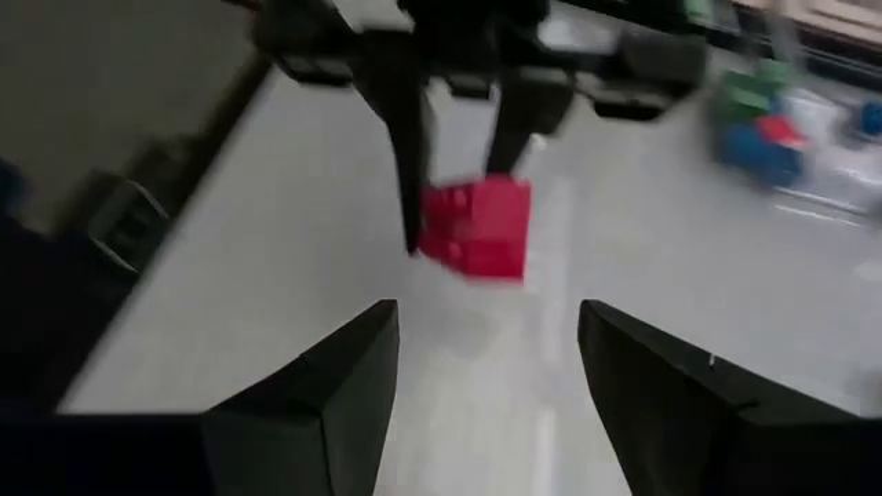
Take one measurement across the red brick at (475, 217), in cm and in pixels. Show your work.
Real span ≈ 3.3 cm
Edge pixels: (471, 276), (478, 180)
Apparent span = √((478 - 471)² + (276 - 180)²) = 96 px
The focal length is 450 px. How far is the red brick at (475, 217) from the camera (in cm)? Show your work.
Distance from the camera = focal length · real span / apparent span = 450 · 3.3 / 96 = 15.5 cm
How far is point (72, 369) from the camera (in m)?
0.260
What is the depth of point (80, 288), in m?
0.279
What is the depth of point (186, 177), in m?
0.328
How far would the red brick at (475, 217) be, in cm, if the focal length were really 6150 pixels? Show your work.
Distance from the camera = focal length · real span / apparent span = 6150 · 3.3 / 96 = 211.4 cm
